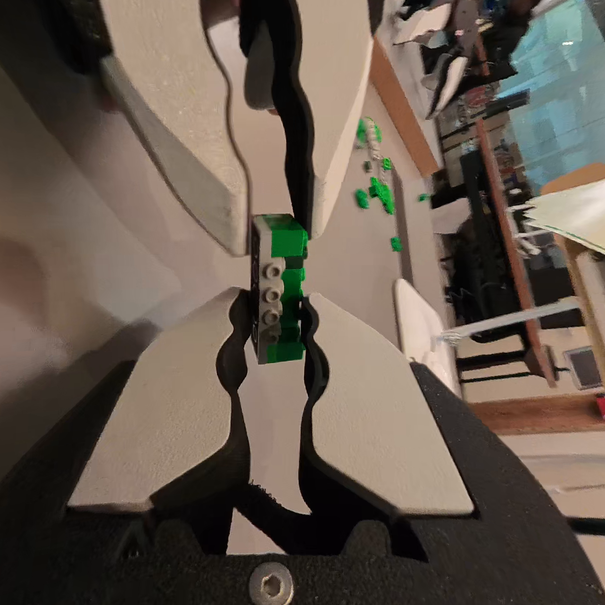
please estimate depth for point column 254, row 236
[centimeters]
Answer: about 12 cm
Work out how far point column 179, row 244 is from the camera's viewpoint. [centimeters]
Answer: about 16 cm
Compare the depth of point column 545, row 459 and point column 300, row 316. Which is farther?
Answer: point column 545, row 459
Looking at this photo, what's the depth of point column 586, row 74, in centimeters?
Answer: about 435 cm
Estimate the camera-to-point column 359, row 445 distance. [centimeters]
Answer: about 7 cm
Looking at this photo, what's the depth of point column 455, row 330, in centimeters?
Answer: about 46 cm
